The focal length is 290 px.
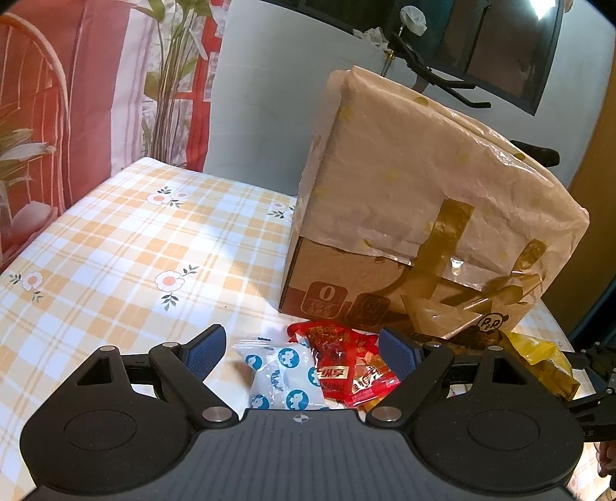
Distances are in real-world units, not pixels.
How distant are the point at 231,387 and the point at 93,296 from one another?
161mm

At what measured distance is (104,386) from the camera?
61mm

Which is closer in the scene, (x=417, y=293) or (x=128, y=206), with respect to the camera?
(x=417, y=293)

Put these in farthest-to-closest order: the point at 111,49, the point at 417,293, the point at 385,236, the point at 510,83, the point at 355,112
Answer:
the point at 510,83, the point at 111,49, the point at 417,293, the point at 385,236, the point at 355,112

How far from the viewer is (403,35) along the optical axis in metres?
1.261

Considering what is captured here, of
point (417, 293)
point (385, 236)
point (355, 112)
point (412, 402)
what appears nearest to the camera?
point (412, 402)

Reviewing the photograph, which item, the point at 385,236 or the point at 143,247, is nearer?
the point at 385,236

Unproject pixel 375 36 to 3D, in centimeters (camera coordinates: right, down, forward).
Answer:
(41.7, -126.7, 121.5)

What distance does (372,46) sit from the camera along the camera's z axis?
1.238 metres

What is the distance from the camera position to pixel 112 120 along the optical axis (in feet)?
1.233

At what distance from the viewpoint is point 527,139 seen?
95.4 cm

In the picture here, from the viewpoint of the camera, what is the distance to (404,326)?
0.275 m

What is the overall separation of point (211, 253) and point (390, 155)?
226 mm

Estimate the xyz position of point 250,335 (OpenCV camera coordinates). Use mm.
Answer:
(-46, 67, 249)

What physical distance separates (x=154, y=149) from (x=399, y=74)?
1.494 meters

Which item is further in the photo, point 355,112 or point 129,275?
point 129,275

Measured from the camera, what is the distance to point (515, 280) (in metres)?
0.228

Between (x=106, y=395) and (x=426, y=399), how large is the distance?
86mm

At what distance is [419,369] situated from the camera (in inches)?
3.11

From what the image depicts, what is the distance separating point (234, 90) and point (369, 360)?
1110 millimetres

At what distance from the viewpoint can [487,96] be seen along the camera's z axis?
1038 mm

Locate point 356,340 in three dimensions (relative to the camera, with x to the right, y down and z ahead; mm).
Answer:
(51, 74, 258)

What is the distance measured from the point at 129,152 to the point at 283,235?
1.233 feet
